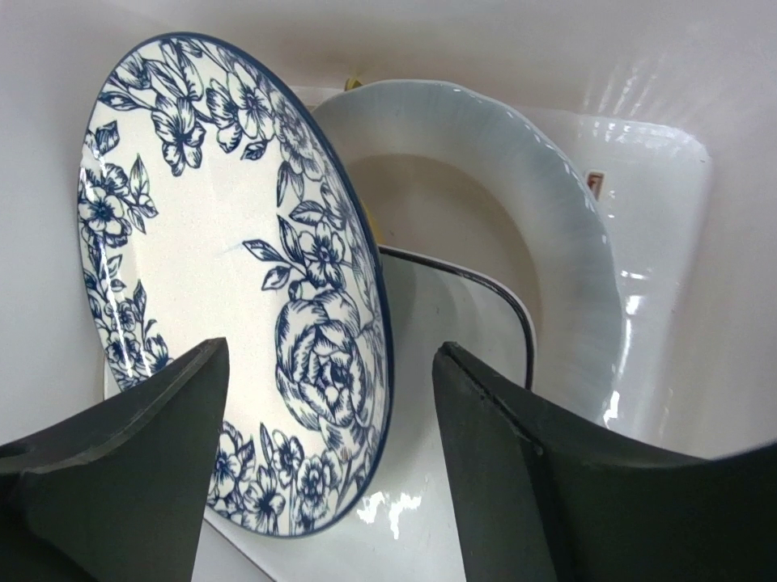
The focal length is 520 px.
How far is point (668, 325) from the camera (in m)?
0.277
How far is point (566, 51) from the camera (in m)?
0.215
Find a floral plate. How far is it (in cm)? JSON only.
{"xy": [231, 279], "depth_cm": 22.7}
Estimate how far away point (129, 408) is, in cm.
9.4
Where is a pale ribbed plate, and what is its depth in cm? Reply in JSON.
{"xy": [548, 230], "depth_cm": 21.1}
